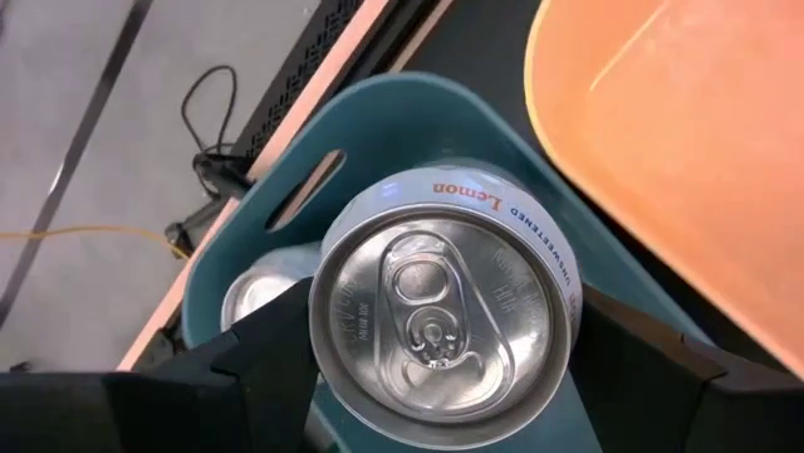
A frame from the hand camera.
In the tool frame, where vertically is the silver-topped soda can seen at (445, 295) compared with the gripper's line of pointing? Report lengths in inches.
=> up 0.5
